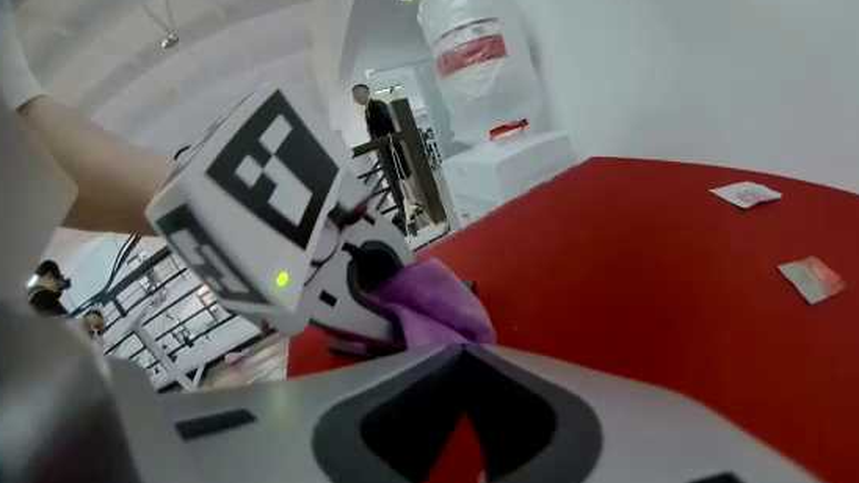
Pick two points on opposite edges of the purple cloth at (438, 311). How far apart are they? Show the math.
True span ≈ 5.6 cm
Endpoints: (404, 333), (469, 292)
Span in pixels = √((469 - 404)² + (333 - 292)²) = 77 px
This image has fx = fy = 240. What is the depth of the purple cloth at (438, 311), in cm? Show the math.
Depth = focal length × true span / span in pixels = 240 × 5.6 / 77 = 17.5 cm
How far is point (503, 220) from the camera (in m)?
0.429
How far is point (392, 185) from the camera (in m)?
2.131
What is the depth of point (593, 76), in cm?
49.8
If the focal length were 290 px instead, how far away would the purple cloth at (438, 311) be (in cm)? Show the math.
Depth = focal length × true span / span in pixels = 290 × 5.6 / 77 = 21.1 cm
